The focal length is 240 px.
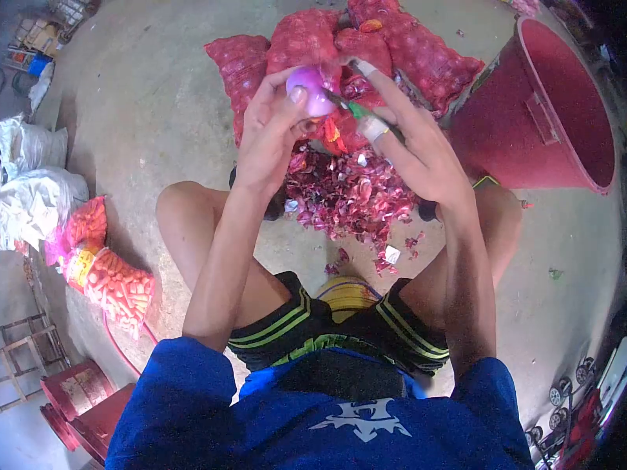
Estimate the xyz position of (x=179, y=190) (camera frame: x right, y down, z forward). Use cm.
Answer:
(-20.1, -6.8, 32.2)

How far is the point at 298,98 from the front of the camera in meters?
0.197

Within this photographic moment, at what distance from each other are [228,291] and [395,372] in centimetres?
30.0

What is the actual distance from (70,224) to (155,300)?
0.577m

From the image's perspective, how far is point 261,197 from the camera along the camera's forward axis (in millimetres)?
279

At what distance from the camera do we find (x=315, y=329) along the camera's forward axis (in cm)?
47.0

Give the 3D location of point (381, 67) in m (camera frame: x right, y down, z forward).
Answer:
(0.256, -0.582, 0.676)

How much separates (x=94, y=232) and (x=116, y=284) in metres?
0.281

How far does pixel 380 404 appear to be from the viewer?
8.56 inches

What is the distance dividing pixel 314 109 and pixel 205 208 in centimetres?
20.3

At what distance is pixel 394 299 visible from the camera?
0.437 metres

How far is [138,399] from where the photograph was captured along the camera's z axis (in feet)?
0.589

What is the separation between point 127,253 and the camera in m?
0.912

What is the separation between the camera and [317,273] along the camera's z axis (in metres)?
0.827

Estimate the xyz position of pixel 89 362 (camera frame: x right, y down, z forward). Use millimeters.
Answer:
(-1629, 971, 1019)

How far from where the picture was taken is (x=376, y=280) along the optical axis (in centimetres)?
80.5

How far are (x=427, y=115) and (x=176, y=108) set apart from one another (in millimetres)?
1034

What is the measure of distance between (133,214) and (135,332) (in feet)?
1.763
